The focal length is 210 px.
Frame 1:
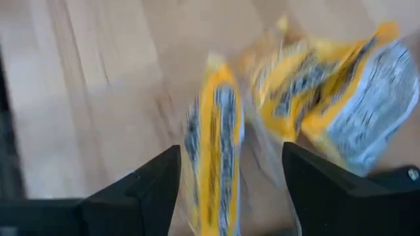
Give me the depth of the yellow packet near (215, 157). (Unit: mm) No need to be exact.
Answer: 153
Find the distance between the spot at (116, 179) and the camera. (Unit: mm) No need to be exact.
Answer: 237
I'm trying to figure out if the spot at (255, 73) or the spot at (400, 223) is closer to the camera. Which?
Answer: spot at (400, 223)
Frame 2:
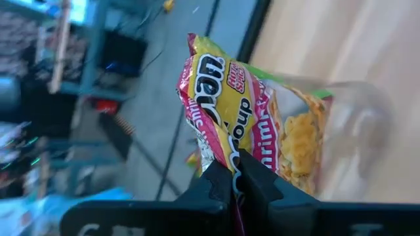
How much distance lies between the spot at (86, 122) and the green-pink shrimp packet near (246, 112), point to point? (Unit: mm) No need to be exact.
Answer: 3066
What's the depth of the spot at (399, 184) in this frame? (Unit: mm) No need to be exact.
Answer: 236
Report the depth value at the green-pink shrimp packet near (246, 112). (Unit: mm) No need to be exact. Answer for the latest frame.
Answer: 111
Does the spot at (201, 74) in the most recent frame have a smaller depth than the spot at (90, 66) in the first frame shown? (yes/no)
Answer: yes
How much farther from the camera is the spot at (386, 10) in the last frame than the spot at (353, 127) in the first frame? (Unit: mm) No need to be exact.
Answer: 76
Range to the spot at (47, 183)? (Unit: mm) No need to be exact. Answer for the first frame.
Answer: 238
